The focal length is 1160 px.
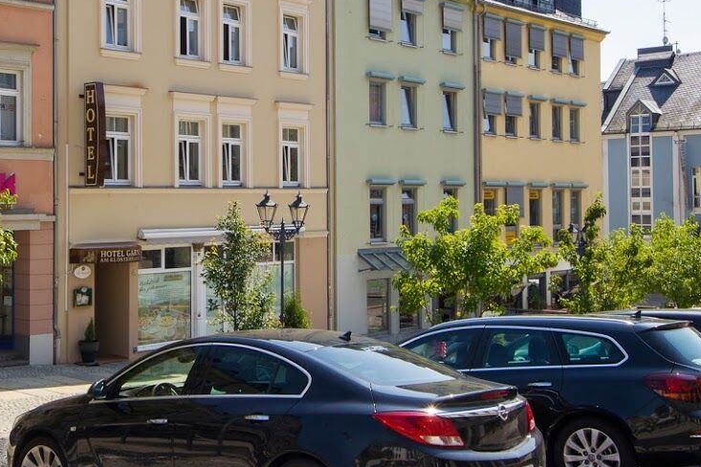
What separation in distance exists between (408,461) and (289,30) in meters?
24.2

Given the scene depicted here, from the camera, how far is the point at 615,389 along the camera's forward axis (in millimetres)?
10477

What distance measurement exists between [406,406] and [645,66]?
6347 centimetres

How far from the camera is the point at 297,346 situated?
858 cm

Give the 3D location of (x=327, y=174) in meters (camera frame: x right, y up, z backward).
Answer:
(-0.63, 1.61, -31.66)

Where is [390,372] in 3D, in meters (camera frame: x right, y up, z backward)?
(0.28, -0.99, -8.41)

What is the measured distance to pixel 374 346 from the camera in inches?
354

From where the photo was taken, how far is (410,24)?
35340 mm

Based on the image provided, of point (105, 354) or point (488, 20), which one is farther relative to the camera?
point (488, 20)

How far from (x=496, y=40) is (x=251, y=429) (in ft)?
106

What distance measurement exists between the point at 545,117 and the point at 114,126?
20.4 metres

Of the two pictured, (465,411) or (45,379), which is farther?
(45,379)

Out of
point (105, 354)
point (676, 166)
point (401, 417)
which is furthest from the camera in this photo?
point (676, 166)

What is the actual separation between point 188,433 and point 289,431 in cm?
90

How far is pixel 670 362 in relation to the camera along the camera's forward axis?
34.3 feet

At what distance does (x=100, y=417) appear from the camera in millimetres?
9017

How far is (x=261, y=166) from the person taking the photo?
96.5ft

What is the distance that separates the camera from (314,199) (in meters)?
31.2

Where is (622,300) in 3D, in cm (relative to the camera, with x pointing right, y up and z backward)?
(711, -172, -3111)

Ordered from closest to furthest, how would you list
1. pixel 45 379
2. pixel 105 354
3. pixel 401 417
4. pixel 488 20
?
pixel 401 417 < pixel 45 379 < pixel 105 354 < pixel 488 20

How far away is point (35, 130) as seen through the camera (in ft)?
77.7

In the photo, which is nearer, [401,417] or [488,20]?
[401,417]

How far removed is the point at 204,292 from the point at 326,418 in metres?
20.3
